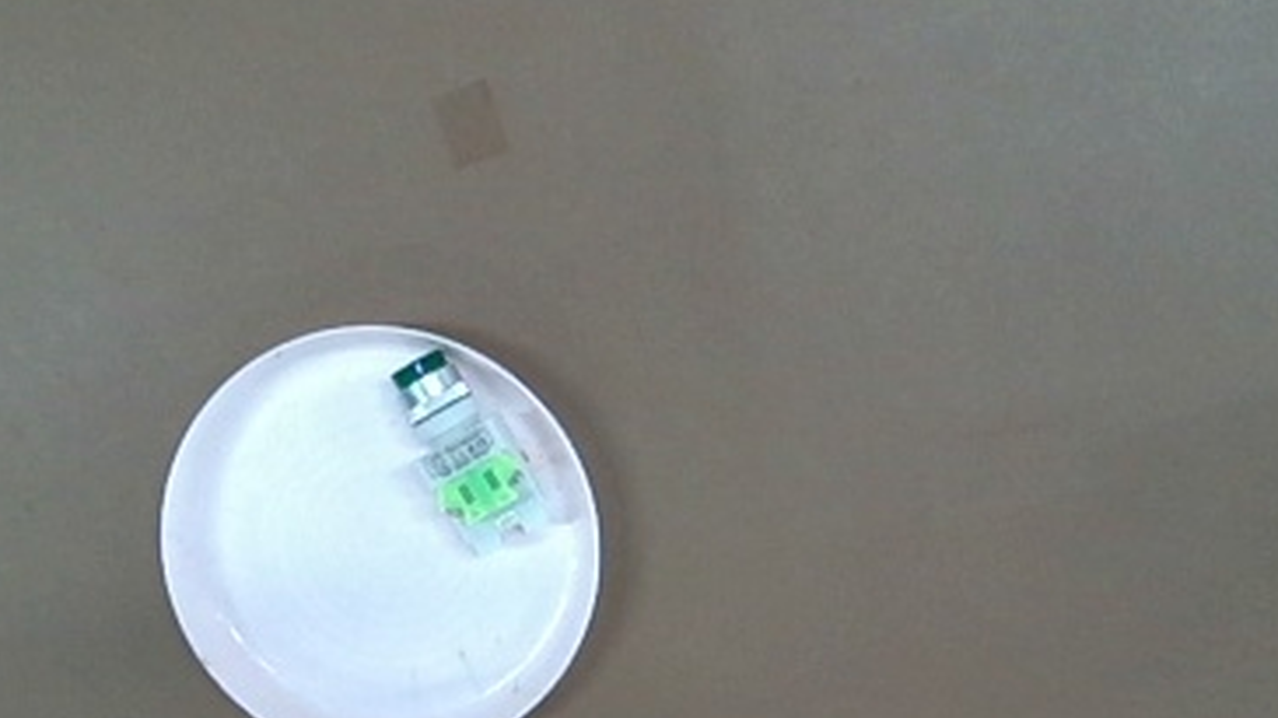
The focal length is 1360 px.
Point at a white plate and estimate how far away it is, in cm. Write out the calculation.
Location: (337, 607)
Edge pixels: (223, 386), (537, 700)
Size in the image = √((537 − 223)² + (700 − 386)²) = 444 px
Actual size ≈ 18.5 cm
Depth = focal length × actual size ÷ size in the image = 1360 × 18.5 ÷ 444 = 56.7 cm
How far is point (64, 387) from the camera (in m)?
0.576
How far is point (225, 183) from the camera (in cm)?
55.6
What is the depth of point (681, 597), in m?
0.574
